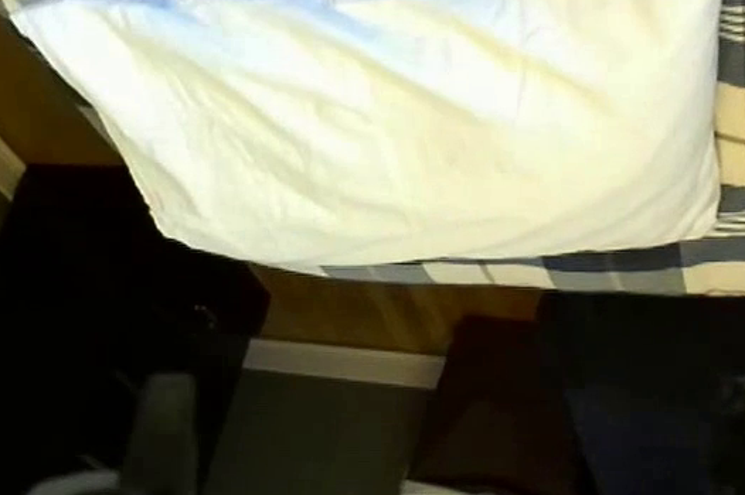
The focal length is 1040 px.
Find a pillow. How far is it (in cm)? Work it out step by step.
Location: (449, 109)
Opposite edges: (107, 128), (714, 94)
Size in the image = √((714 - 107)² + (128 - 94)²) = 608 px
Physical size ≈ 60.6 cm
Depth = focal length × physical size / size in the image = 1040 × 60.6 / 608 = 103.7 cm
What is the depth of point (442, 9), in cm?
88.1
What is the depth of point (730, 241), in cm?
112.5
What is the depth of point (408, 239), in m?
1.10
